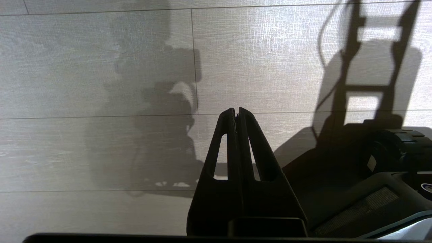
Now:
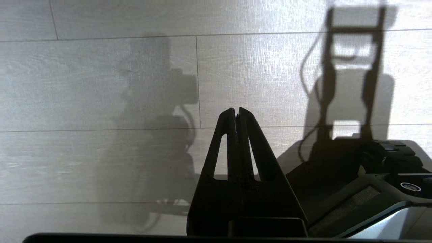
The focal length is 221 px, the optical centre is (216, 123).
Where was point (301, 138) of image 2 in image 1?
[308, 125]
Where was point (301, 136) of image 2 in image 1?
[308, 123]
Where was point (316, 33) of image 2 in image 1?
[333, 5]
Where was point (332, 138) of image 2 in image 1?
[342, 125]
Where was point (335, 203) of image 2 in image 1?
[345, 202]
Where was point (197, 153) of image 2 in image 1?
[196, 140]
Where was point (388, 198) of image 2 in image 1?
[408, 204]
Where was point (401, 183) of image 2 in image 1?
[422, 184]
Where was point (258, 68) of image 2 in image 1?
[263, 47]
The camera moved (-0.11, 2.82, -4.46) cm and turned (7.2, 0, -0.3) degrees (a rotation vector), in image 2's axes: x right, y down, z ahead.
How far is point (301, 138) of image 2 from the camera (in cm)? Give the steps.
Same point in image 1: (308, 125)
Lens distortion: small
Corrected for the turn = (308, 125) rotated by (-7.2, 0, 0.3) degrees = (309, 153)
Shift in y = 153 − 138 = 15 px
Pixels from centre = 153 − 123 = 30 px
Depth = (focal length × move down − pixels from centre × move ahead) / shift = (221 × 2.82 − 30 × (-4.46)) / 15 = (623.22 − (-133.8)) / 15 = 757.02 / 15 = 50.5 cm
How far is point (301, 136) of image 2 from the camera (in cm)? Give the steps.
Same point in image 1: (308, 123)
Lens distortion: small
Corrected for the turn = (308, 123) rotated by (-7.2, 0, 0.3) degrees = (309, 151)
Shift in y = 151 − 136 = 15 px
Pixels from centre = 151 − 123 = 28 px
Depth = (focal length × move down − pixels from centre × move ahead) / shift = (221 × 2.82 − 28 × (-4.46)) / 15 = (623.22 − (-124.88)) / 15 = 748.1 / 15 = 49.9 cm
